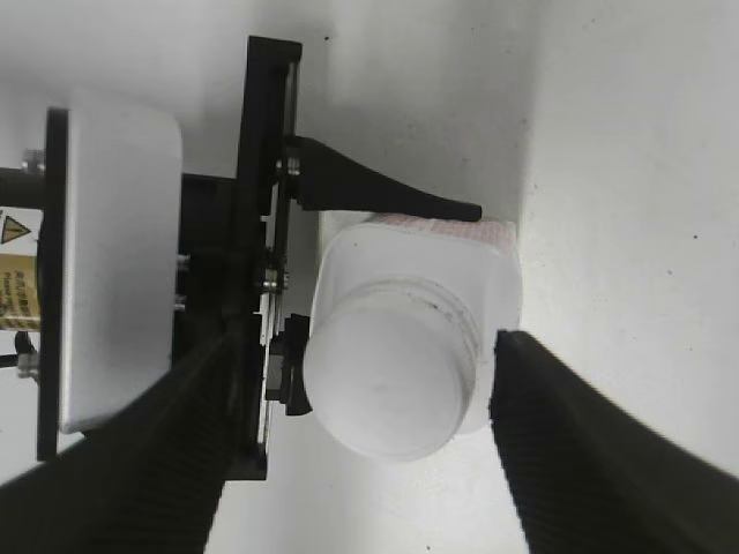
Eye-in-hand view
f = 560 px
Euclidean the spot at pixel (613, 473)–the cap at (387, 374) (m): 0.056
